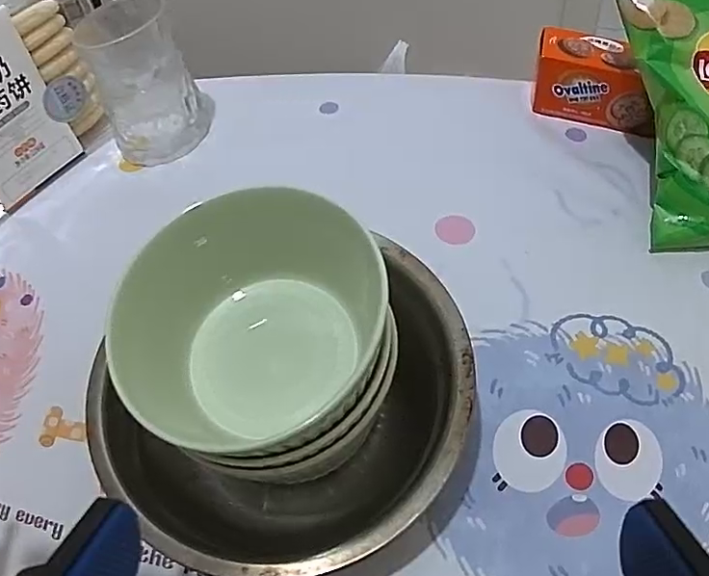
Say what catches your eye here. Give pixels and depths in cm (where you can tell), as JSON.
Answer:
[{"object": "metal basin", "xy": [419, 504], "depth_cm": 22.4}, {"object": "clear glass", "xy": [142, 71]}, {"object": "orange box", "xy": [585, 85], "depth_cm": 38.9}]

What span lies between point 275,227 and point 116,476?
132mm

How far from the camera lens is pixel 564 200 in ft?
1.23

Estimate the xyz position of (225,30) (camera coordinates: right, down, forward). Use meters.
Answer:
(-0.249, -0.500, 1.051)

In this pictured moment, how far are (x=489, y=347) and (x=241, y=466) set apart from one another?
157 millimetres

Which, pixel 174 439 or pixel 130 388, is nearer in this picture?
pixel 174 439

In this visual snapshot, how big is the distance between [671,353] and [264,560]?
24.6 centimetres

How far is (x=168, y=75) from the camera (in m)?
0.39

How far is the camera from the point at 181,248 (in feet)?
0.84

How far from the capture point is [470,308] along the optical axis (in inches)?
13.13

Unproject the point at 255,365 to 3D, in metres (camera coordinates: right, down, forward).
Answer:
(-0.045, 0.034, 0.263)

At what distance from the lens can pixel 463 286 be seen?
13.49 inches

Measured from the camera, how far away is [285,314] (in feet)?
0.90

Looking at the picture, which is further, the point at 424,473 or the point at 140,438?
the point at 140,438

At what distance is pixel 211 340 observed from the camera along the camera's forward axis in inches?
10.70

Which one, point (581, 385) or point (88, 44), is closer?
point (581, 385)

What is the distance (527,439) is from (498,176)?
186mm

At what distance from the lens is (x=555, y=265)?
346mm
